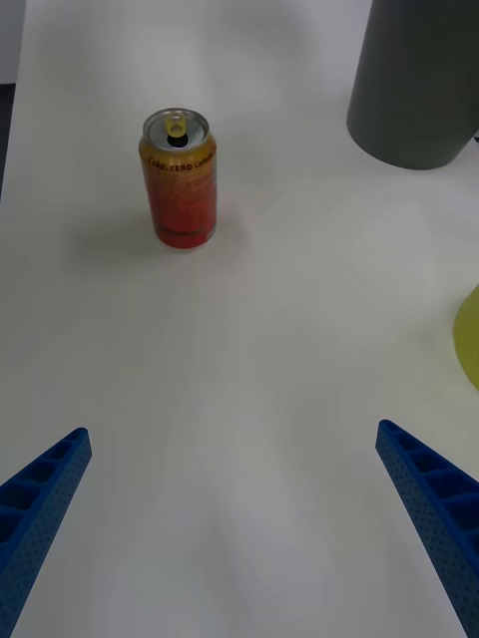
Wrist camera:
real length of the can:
13 cm
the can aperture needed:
6 cm
